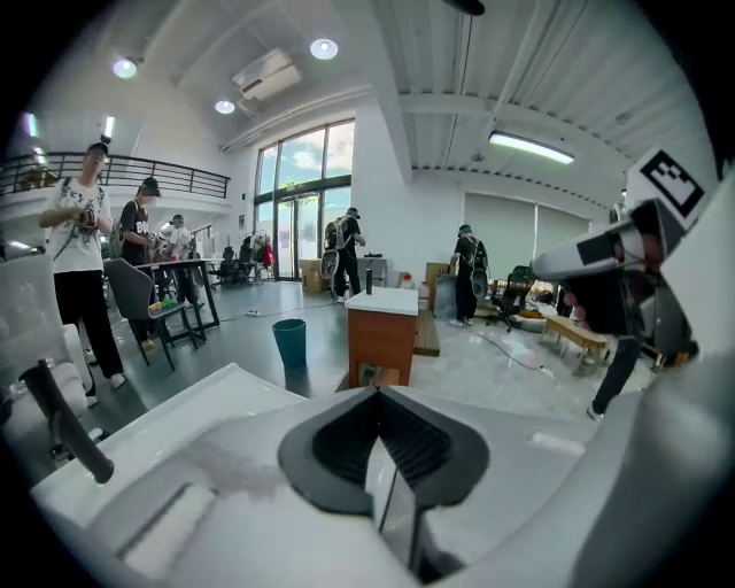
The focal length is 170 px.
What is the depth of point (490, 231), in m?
2.977
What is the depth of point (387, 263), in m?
3.168
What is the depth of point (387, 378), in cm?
132.4
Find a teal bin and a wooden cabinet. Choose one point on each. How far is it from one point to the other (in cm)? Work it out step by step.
Teal bin: at (289, 340), depth ≈ 100.9 cm
Wooden cabinet: at (381, 333), depth ≈ 93.5 cm
Gap across the image ≈ 57.3 cm
Depth gap = 100.9 − 93.5 = 7.4 cm
Distance = √(gap across the image² + depth gap²) = √(57.3² + 7.4²) = 57.8 cm
